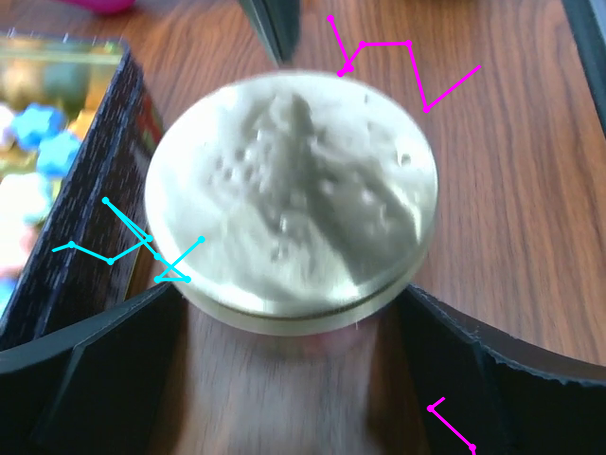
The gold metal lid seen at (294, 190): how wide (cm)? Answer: I'd say 7.6 cm.
